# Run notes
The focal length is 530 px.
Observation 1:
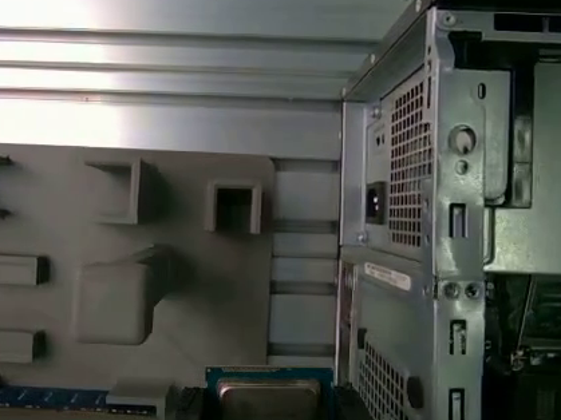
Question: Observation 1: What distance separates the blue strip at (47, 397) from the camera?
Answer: 313 millimetres.

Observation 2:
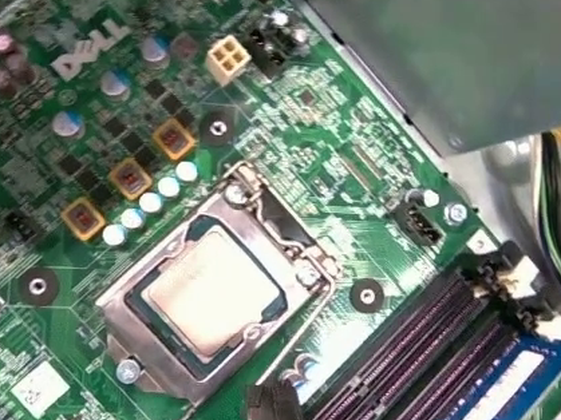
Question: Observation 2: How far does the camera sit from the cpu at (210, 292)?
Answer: 165 millimetres.

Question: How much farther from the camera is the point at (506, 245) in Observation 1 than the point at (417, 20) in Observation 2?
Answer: 36 millimetres.

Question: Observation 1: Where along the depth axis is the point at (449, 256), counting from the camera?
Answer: 177 millimetres.

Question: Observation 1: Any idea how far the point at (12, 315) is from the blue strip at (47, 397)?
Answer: 56 millimetres.

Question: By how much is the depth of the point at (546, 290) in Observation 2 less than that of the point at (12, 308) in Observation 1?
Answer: 145 millimetres.

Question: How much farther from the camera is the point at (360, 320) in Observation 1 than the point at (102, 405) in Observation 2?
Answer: 118 millimetres.

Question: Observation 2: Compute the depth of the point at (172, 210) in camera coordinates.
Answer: 167 millimetres.

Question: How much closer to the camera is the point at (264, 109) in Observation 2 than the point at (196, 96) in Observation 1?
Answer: 164 millimetres.

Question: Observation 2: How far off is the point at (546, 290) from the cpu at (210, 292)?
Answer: 109 millimetres.

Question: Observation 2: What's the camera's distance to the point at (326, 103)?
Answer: 184 millimetres.

